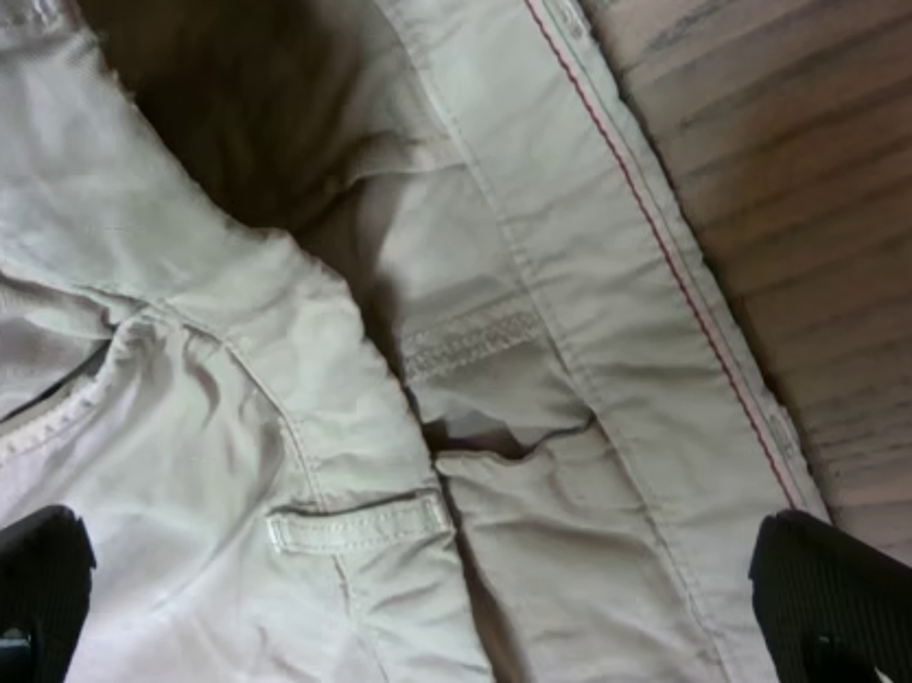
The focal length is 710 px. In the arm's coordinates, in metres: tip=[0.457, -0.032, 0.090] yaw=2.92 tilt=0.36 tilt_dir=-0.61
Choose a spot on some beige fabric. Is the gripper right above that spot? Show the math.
Beige fabric: at (298, 62)
Spot straight below the gripper: (543, 322)
Offset right in the picture: about -0.064 m
Offset up in the picture: about 0.062 m
Picture right, in the arm's axes = (cos(yaw), sin(yaw)) = (cos(2.92), sin(2.92)) = (-0.976, 0.220)
Picture up, in the arm's axes = (-sin(yaw), cos(yaw)) = (-0.220, -0.976)
Move = offset right * picture right + offset up * picture up = -0.064 * (-0.976, 0.220) + 0.062 * (-0.220, -0.976) = (0.049, -0.075) m
Target = tip + move = (0.457, -0.032) + (0.049, -0.075) = (0.506, -0.107) m
Length of the move = sqrt(0.049^2 + (-0.075)^2) = 0.090 m
Lined up (within 0.02 m)? 0.090 >= 0.02, so no
